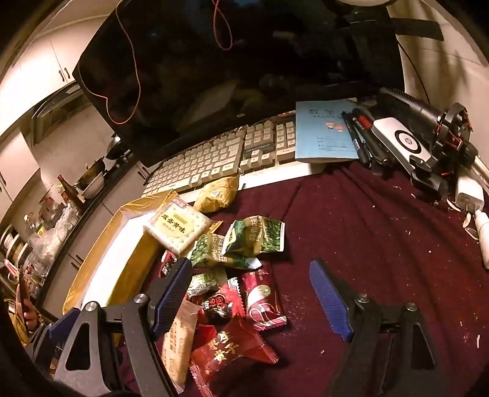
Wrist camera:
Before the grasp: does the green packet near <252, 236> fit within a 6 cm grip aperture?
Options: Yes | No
Yes
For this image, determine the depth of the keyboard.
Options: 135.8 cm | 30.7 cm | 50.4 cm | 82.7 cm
30.7 cm
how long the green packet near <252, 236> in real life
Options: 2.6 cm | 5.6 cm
5.6 cm
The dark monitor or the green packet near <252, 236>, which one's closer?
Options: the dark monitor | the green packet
the green packet
